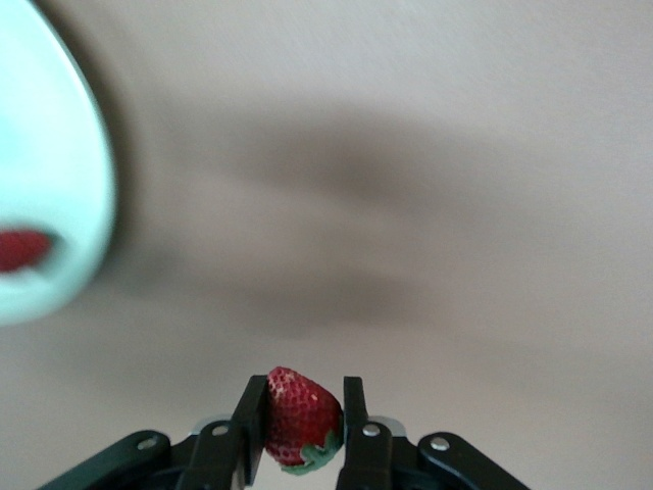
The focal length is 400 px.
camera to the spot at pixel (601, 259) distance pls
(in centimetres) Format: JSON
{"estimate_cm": 21.7}

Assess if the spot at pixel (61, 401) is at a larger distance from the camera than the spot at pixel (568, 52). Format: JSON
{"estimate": true}

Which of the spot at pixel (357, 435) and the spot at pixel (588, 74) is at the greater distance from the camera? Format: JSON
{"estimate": "spot at pixel (588, 74)"}

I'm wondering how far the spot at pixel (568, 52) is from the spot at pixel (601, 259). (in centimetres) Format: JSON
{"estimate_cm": 11.1}

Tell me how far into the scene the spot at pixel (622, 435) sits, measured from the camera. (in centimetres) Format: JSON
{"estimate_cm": 26.5}

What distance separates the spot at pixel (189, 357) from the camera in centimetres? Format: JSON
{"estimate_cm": 26.2}

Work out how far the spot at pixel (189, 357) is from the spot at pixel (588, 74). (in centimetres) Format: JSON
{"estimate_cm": 27.5}

